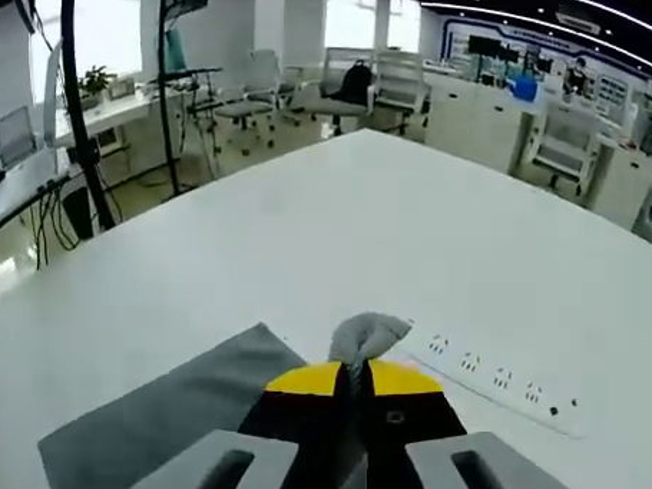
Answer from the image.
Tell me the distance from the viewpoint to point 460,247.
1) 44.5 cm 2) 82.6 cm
1
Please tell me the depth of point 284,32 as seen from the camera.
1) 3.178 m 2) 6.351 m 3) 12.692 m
1
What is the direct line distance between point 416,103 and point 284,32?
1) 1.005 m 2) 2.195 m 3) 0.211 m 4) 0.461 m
2
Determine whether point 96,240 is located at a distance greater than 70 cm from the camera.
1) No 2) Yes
1
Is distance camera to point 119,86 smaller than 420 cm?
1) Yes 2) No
1
